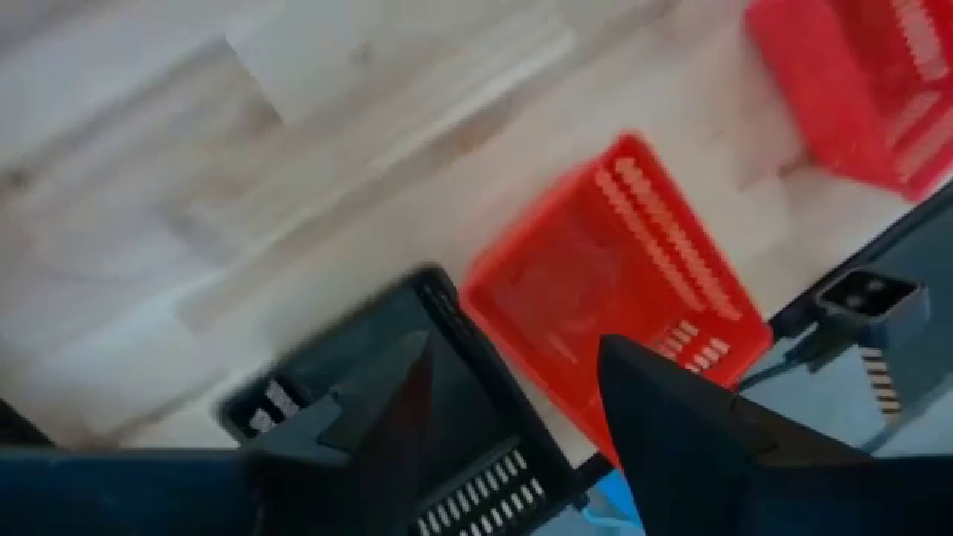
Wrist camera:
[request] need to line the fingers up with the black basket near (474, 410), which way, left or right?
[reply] left
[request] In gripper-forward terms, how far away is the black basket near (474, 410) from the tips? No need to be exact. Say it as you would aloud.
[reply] fourteen centimetres
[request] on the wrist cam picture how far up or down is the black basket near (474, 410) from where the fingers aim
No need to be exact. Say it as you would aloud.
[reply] down by eleven centimetres
